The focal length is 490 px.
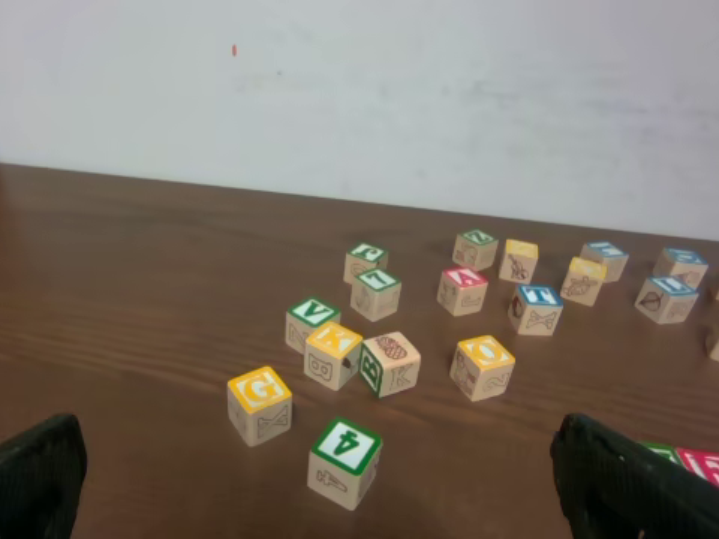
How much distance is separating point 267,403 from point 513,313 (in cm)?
23.6

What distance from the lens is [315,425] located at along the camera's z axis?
308 mm

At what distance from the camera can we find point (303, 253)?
0.496m

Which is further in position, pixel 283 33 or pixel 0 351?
pixel 283 33

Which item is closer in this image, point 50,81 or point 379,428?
point 379,428

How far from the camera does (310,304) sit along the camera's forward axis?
0.369 meters

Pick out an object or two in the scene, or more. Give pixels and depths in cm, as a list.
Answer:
- white wall (432,90): 55.4 cm

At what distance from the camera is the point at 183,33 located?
1.764 feet

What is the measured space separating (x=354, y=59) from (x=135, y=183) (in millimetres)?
321

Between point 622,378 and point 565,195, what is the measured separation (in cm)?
28.5

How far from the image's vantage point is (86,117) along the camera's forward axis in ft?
1.948

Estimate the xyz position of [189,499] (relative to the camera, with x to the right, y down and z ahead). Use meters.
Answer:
(-0.092, 0.124, 0.254)

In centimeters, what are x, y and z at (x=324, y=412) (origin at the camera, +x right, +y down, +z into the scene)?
(-2.4, 9.4, 31.9)

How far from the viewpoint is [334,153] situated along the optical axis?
597 mm

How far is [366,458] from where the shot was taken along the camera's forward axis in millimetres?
257

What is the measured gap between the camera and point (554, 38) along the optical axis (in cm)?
52.2

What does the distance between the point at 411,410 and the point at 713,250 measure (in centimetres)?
47.3

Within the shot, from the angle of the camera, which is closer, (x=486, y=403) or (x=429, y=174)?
(x=486, y=403)
